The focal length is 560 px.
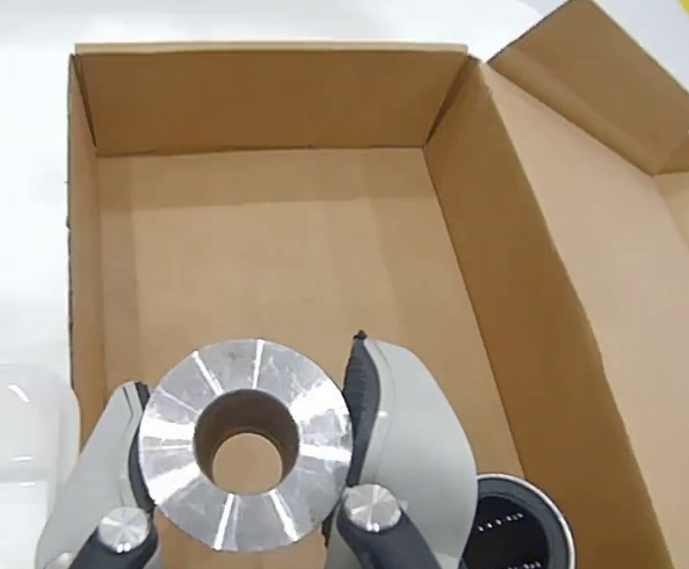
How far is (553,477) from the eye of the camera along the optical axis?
25.9cm

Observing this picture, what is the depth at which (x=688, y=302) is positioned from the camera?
14.19 inches

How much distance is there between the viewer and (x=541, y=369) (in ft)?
0.899

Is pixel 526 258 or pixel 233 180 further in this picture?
pixel 233 180

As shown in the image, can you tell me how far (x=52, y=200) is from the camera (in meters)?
0.307

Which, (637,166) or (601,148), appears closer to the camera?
(601,148)

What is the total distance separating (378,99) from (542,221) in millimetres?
122

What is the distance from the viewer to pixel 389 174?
0.364 meters

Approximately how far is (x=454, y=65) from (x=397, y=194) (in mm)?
74

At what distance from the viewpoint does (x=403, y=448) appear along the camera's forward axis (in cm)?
9.9

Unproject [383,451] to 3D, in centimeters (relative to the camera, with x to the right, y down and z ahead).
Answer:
(0.7, 3.0, 9.9)

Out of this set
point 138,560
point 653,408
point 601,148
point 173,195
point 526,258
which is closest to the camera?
point 138,560

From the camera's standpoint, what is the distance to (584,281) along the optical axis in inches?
10.61

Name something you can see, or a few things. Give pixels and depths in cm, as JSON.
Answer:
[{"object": "open brown cardboard box", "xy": [263, 260], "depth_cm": 31.0}]

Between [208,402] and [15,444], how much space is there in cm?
14.5

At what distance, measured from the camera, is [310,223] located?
0.331 m

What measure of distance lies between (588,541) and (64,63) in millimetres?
405

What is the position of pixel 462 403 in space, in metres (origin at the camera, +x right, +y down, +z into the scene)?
(0.060, 0.062, 0.291)
